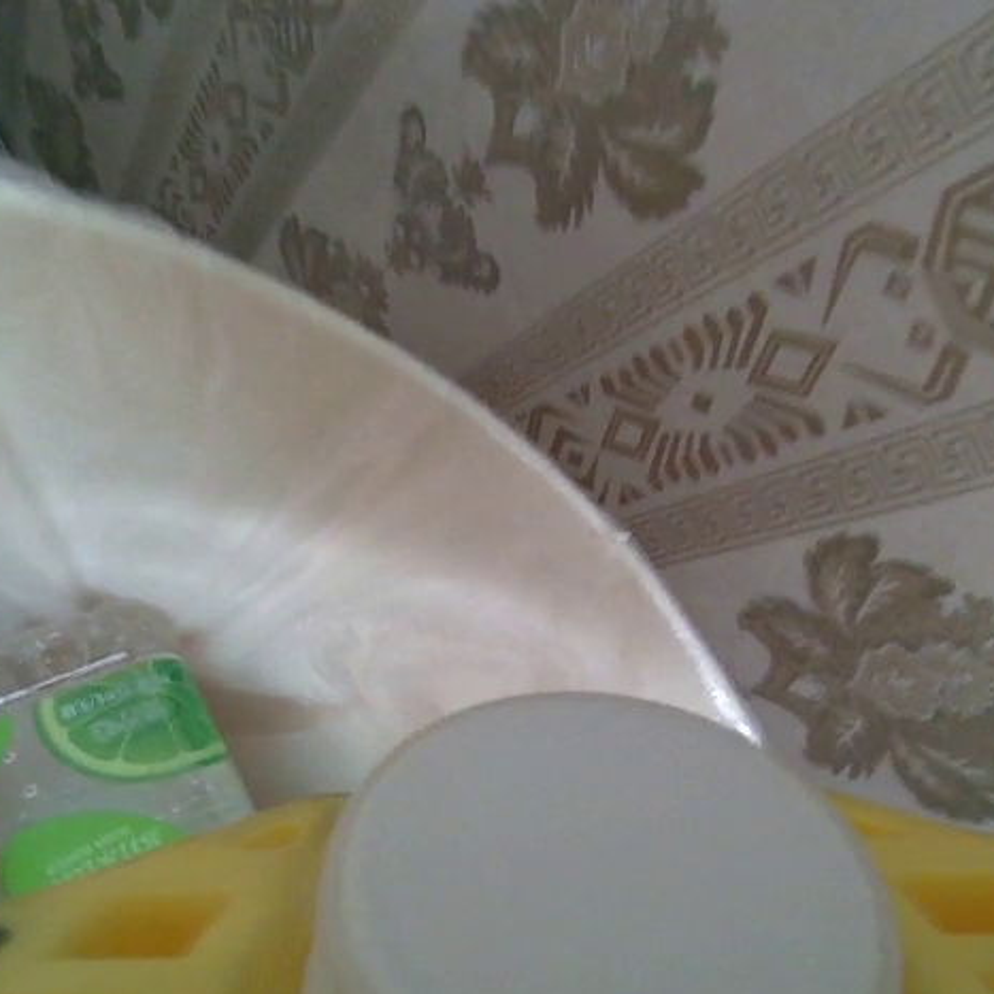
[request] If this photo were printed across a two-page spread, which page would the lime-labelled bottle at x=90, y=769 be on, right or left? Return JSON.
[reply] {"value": "left"}
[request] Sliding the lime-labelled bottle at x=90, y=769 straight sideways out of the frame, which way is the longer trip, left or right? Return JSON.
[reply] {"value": "right"}
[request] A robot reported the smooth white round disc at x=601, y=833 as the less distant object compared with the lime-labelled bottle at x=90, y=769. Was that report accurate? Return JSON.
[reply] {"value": "yes"}
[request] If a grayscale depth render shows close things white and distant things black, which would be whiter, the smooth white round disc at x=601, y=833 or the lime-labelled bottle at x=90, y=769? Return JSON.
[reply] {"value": "the smooth white round disc"}
